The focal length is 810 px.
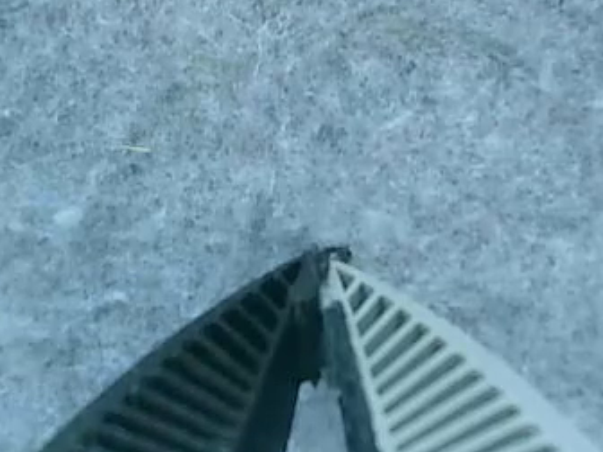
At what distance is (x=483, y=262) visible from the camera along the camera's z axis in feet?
0.429

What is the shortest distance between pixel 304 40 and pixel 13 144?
6.0 centimetres

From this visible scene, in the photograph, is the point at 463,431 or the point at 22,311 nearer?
the point at 463,431

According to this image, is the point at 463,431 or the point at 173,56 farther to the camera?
the point at 173,56

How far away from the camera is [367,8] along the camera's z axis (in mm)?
136

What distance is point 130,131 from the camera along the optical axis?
149mm

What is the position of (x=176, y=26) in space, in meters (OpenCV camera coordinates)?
(-0.023, -0.036, 0.146)

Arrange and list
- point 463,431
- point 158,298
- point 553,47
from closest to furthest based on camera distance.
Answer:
point 463,431, point 553,47, point 158,298

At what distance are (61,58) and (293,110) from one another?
0.047 metres

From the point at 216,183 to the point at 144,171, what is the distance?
14 mm

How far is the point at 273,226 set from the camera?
0.141m

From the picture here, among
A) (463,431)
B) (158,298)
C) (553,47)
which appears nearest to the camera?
(463,431)

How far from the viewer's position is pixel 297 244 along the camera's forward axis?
140 millimetres

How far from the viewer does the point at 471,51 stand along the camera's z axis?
131 mm

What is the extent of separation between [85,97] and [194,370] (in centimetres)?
6.9

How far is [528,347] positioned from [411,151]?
3.6 centimetres

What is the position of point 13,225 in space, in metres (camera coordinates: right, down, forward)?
(-0.054, 0.000, 0.156)

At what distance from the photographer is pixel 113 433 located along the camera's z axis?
0.302 feet

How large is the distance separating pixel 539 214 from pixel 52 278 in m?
0.088

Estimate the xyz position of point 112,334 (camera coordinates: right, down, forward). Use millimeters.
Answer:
(-34, 19, 150)

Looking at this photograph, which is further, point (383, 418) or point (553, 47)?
point (553, 47)

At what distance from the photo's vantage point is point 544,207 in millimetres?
128

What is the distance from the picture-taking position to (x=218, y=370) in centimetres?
10.5
